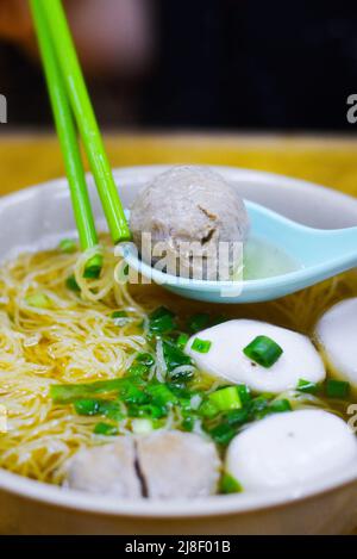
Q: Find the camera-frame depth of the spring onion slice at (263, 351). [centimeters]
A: 31.6
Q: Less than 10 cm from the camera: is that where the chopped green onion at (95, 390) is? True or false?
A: false
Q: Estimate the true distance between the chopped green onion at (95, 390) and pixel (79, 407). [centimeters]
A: 1.0
